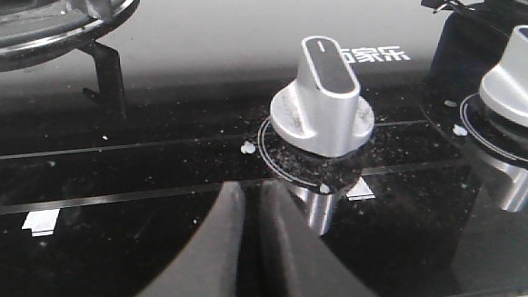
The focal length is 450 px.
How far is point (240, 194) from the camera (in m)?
0.10
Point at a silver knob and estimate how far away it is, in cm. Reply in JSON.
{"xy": [319, 113], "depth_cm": 16.3}
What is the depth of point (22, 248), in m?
0.15
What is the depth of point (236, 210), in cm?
9.5
